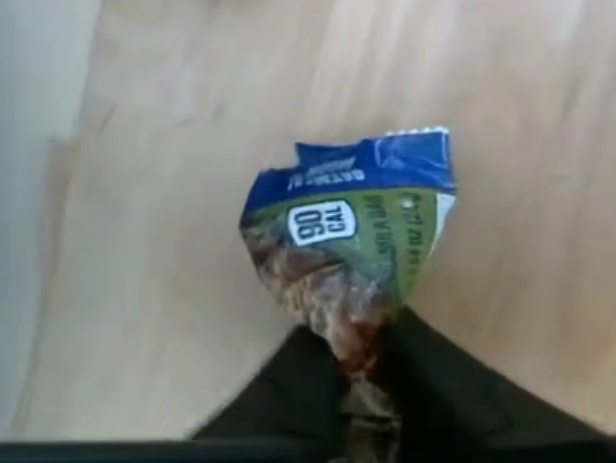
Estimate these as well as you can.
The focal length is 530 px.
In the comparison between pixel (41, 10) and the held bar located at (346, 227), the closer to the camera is the held bar located at (346, 227).
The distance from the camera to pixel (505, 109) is 10.6 cm.
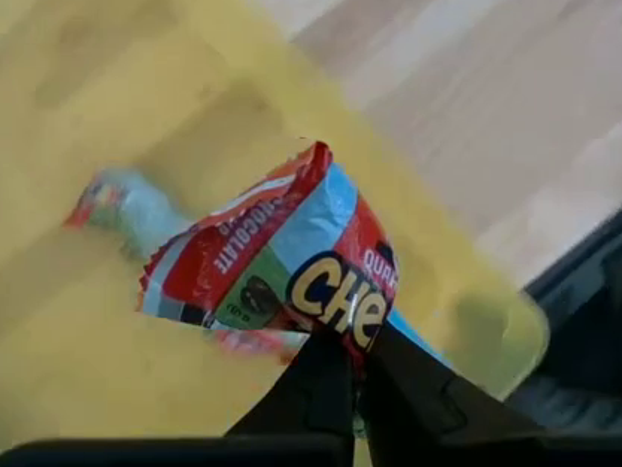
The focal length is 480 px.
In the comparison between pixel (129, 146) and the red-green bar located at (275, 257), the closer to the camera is the red-green bar located at (275, 257).
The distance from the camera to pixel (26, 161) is 21.3 cm.
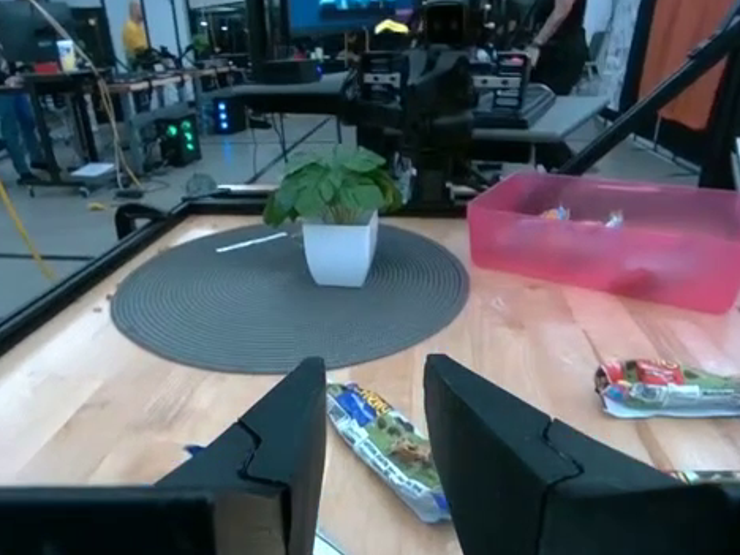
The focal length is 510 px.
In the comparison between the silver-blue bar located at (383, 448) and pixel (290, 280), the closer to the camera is the silver-blue bar located at (383, 448).
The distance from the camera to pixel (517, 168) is 102.5 cm.
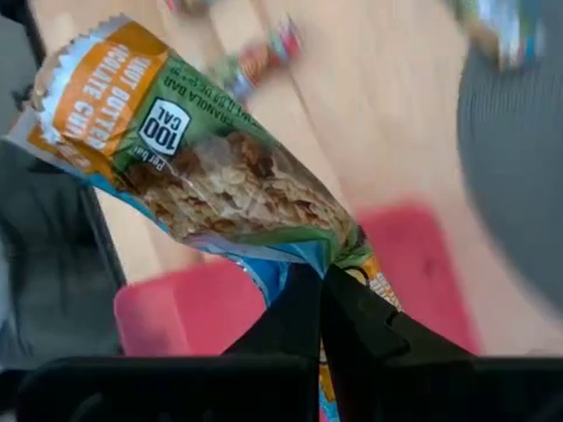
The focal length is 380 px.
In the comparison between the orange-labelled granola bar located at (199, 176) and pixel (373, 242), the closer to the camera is the orange-labelled granola bar located at (199, 176).
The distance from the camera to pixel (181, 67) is 8.8 cm.
